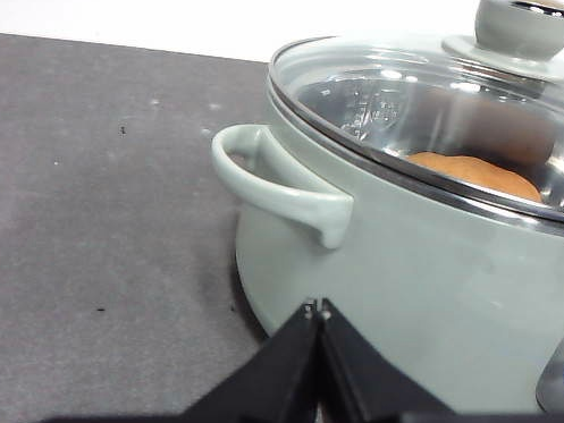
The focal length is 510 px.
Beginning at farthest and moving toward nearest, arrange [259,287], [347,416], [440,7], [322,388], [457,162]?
[440,7] > [457,162] > [259,287] > [322,388] > [347,416]

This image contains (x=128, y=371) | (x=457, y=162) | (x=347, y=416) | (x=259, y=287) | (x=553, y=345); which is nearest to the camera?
(x=347, y=416)

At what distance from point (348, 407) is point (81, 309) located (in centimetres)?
24.6

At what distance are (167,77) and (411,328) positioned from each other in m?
0.52

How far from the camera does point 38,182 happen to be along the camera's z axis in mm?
401

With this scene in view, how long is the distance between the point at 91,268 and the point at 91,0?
1.653 feet

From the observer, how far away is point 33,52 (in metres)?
0.64

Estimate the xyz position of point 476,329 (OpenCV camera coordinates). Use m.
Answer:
(0.079, 0.048, 0.206)

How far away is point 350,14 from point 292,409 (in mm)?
766

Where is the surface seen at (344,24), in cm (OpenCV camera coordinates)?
(9.5, -28.6, 78.2)

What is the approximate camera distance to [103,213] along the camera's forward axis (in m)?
0.38

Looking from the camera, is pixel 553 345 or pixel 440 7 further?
pixel 440 7

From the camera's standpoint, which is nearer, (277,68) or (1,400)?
(1,400)

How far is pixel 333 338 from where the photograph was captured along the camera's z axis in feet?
0.35

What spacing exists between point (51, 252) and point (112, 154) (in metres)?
0.14

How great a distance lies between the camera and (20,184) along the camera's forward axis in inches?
15.54

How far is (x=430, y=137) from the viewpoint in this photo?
1.176ft

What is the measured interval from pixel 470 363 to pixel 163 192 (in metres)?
0.28

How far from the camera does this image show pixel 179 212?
394mm

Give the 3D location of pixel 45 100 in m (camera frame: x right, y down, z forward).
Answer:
(-0.233, -0.110, 0.530)

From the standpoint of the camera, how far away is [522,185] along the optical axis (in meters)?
0.32

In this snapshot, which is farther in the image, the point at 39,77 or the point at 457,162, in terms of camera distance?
the point at 39,77

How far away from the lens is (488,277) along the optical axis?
19.5 cm
